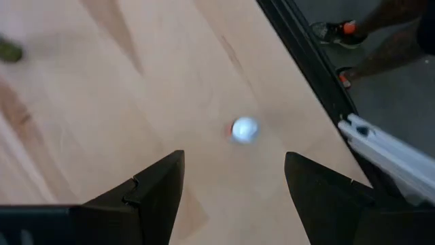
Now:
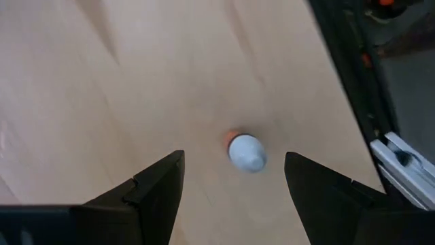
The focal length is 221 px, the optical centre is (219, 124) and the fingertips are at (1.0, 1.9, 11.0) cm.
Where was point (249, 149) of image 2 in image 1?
[247, 128]
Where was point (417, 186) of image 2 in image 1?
[378, 151]
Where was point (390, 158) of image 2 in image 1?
[354, 133]
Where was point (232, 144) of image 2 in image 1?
[234, 127]
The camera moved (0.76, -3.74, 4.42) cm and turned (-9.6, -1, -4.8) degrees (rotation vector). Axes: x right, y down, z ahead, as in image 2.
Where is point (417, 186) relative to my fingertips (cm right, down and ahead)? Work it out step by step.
Match in image 1: (378, 151)
Lens distortion: small
Without the rotation = (378, 151) rotated by (9.6, 1, 4.8) degrees = (381, 127)
Shift in y = 127 - 186 = -59 px
Pixels from centre = 127 - 124 = 3 px
Depth = (focal length * move down - pixels from centre * move ahead) / shift = (221 * (-3.74) - 3 * 4.42) / (-59) = (-826.54 - 13.26) / (-59) = -839.8 / (-59) = 14.2 cm
Right of the camera ~ 12.9 cm
Down from the camera ~ 4.0 cm
From the fingertips = (right, down, depth) - fingertips = (12.9, 4.0, 14.2) - (1.0, 1.9, 11.0) = (11.9, 2.1, 3.2) cm
Between the fingers? no
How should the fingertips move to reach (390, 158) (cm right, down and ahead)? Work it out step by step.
Match in image 1: (354, 133)
Lens distortion: small
Without the rotation = (354, 133) rotated by (9.6, 1, 4.8) degrees = (360, 107)
Shift in y = 107 - 158 = -51 px
Pixels from centre = 107 - 124 = -17 px
Depth = (focal length * move down - pixels from centre * move ahead) / shift = (221 * (-3.74) - (-17) * 4.42) / (-51) = (-826.54 - (-75.14)) / (-51) = -751.4 / (-51) = 14.7 cm
Right of the camera ~ 11.6 cm
Down from the camera ~ 2.3 cm
From the fingertips = (right, down, depth) - fingertips = (11.6, 2.3, 14.7) - (1.0, 1.9, 11.0) = (10.6, 0.4, 3.7) cm
Between the fingers? no
